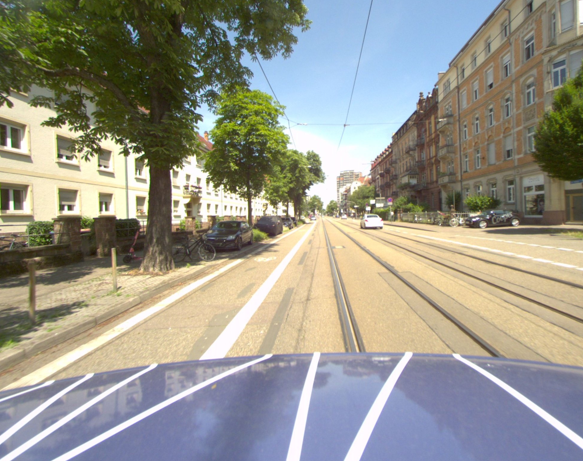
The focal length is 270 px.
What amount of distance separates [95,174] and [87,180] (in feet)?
2.64

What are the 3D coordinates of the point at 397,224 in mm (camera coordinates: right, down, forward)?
(12487, -633, 30549)

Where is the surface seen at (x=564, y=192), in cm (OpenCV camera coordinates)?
(1998, -274, 1782)

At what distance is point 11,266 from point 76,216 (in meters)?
10.5

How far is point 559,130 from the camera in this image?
12551mm

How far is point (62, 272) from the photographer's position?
9482 millimetres

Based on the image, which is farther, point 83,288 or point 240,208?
point 240,208

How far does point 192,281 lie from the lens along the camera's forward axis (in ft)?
25.3

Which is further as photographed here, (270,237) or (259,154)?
(270,237)

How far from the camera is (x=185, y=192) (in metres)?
30.3

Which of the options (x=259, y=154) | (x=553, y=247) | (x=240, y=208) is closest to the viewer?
(x=553, y=247)

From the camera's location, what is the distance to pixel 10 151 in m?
14.3

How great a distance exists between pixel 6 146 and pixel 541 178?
1395 inches

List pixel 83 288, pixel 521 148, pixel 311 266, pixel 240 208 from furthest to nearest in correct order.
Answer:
pixel 240 208 → pixel 521 148 → pixel 311 266 → pixel 83 288

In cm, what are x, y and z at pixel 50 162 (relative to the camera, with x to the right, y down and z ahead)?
(-1295, -374, 1601)

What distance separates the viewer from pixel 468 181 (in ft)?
97.7

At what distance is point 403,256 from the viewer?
948 cm

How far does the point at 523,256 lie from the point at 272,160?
46.7ft

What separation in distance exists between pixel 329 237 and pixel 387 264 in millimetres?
9935

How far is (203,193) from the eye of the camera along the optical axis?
34870 millimetres

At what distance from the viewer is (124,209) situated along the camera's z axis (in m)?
21.5

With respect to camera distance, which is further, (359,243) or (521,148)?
(521,148)

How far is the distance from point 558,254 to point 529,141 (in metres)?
17.9
